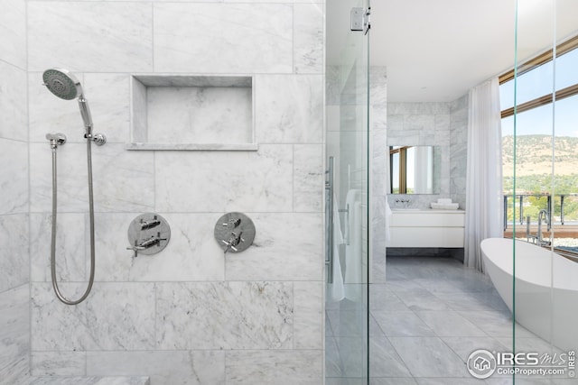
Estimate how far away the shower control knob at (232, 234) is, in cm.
138.6
